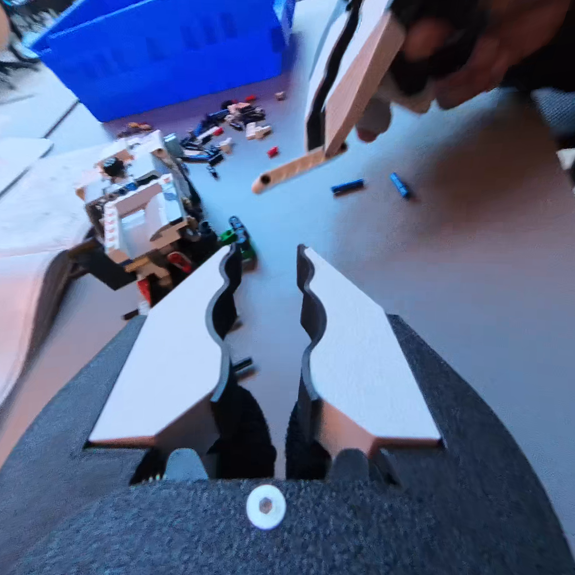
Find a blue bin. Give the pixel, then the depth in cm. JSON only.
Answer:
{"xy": [179, 43], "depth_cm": 34.4}

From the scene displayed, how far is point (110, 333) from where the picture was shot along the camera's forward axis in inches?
8.76

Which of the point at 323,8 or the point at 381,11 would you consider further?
the point at 323,8

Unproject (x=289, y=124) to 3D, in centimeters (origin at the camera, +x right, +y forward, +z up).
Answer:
(0.1, 31.4, 16.2)

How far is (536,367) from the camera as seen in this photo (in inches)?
5.96

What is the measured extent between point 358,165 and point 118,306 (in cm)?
21.6

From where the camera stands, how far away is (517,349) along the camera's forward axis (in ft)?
0.517

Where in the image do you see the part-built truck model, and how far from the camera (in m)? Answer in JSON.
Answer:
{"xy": [142, 208], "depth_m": 0.194}

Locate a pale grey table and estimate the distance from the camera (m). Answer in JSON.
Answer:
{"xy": [447, 315], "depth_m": 0.174}

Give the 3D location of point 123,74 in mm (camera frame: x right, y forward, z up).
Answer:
(-201, 376, 260)

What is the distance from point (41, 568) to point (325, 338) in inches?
2.66

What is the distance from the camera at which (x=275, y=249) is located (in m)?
0.229

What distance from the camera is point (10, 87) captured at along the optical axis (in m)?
3.621

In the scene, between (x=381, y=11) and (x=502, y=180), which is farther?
(x=502, y=180)

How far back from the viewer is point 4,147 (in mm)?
469

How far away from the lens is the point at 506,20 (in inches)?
7.53

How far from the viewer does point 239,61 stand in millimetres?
360

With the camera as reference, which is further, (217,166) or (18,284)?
(217,166)

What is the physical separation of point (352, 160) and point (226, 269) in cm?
18.8

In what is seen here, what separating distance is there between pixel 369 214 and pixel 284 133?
141 mm

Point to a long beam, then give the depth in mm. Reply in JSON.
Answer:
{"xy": [288, 171], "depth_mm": 160}
